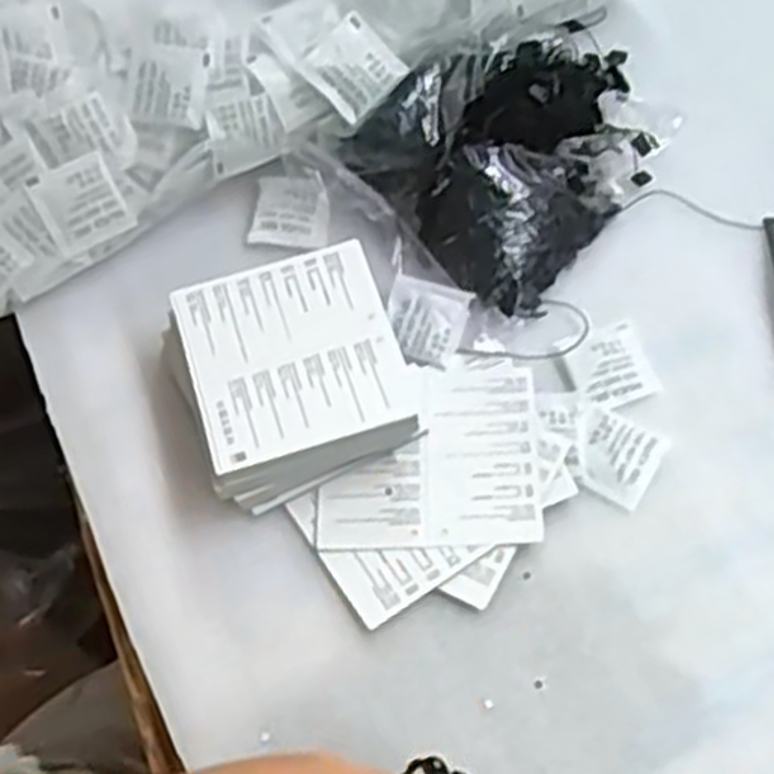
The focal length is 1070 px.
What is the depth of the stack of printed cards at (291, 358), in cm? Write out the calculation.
Opposite edges: (248, 269), (326, 478)
Physical size ≈ 10.2 cm
Size in the image = √((326 − 248)² + (478 − 269)²) = 223 px
Distance from the camera = focal length × physical size ÷ size in the image = 1070 × 10.2 ÷ 223 = 48.9 cm
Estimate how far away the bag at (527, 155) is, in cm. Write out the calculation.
Opposite edges: (627, 52), (427, 252)
Physical size ≈ 14.1 cm
Size in the image = √((627 − 427)² + (252 − 52)²) = 283 px
Distance from the camera = focal length × physical size ÷ size in the image = 1070 × 14.1 ÷ 283 = 53.3 cm
